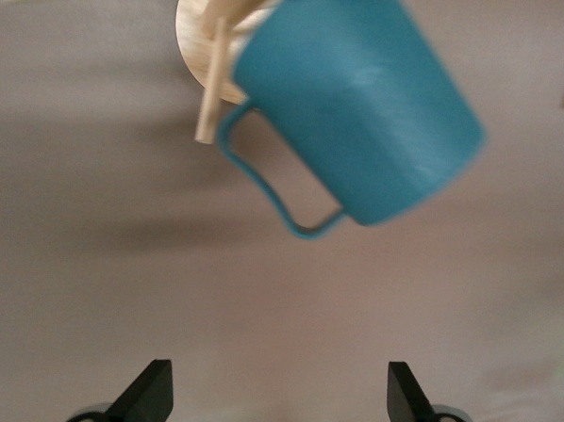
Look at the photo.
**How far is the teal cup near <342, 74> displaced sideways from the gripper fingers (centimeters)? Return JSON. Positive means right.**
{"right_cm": 2.5}

